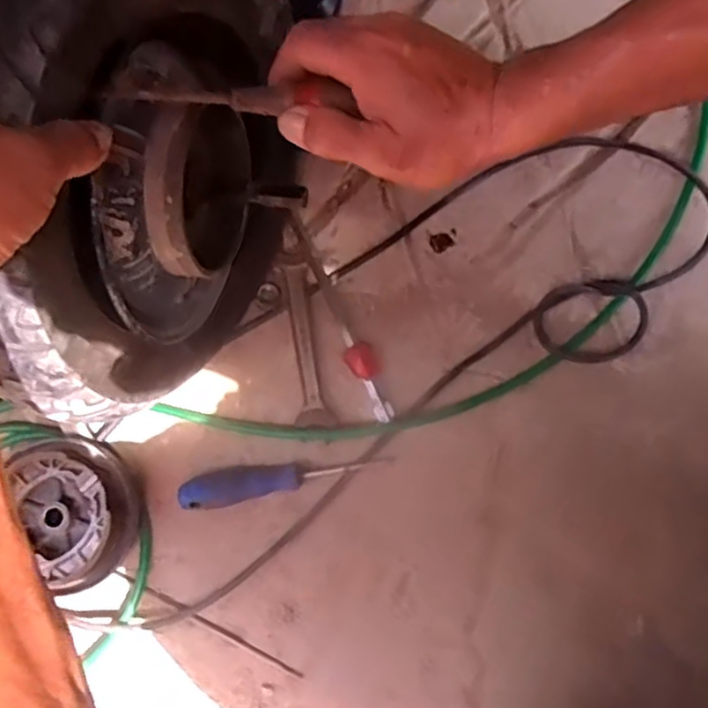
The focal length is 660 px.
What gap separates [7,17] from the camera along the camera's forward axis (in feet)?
0.906

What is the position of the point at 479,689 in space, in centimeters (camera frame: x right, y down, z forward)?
(10.6, 28.4, 55.8)

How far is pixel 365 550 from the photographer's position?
22.41 inches

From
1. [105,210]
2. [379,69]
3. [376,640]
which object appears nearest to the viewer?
[379,69]

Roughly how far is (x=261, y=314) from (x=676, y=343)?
0.366 m

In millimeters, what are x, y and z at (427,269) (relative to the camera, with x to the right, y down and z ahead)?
(68, -77, 605)

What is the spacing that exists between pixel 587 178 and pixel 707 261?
13.0 centimetres

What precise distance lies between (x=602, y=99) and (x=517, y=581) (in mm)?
424

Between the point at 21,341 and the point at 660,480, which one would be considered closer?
the point at 21,341

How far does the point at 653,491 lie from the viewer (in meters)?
0.586

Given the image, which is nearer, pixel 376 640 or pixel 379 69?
pixel 379 69

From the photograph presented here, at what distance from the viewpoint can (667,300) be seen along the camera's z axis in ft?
1.894

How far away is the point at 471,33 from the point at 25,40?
17.51 inches

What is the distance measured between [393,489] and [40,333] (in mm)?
331

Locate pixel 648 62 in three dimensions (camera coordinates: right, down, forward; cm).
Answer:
(13.2, -13.0, 29.4)

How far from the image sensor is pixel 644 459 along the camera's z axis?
58.4 centimetres

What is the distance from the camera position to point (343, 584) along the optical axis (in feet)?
1.852

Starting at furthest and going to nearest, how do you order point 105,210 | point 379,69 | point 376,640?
1. point 376,640
2. point 105,210
3. point 379,69

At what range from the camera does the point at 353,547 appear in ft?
1.871

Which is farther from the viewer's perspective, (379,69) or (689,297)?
(689,297)

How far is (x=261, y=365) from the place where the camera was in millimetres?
596

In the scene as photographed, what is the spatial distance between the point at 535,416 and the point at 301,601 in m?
0.258

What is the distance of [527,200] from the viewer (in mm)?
592
